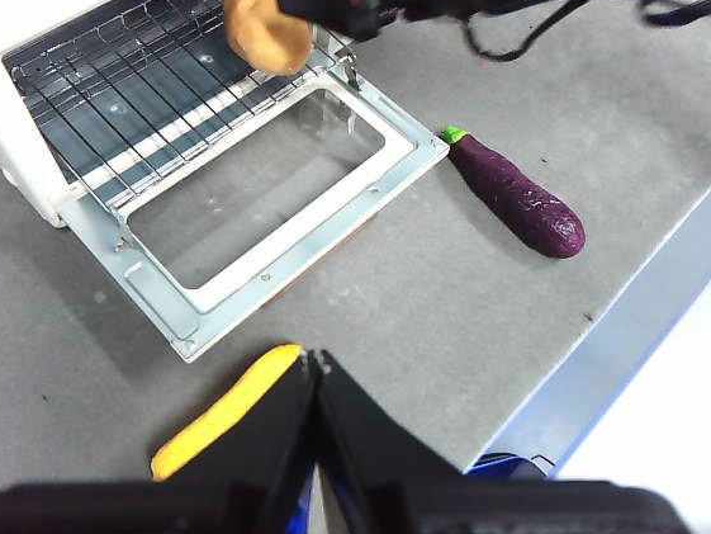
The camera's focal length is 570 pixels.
Q: In the direction the gripper is pointing, how far off is the potato at pixel (266, 20)? Use a full sentence.
A: The gripper's remaining advance to be level with the potato at pixel (266, 20) is 37 cm.
Q: Relative to the gripper, how far over to the left or right is the potato at pixel (266, 20)? Use a full sentence.
A: In the left-right direction, the potato at pixel (266, 20) is displaced from the claw by 4 cm left.
Q: As the gripper's camera sees it, which way, up or down, to aim at the potato at pixel (266, 20)? Use a full sentence.
A: To point straight at the potato at pixel (266, 20), the robot's hand shifts in its camera picture up.
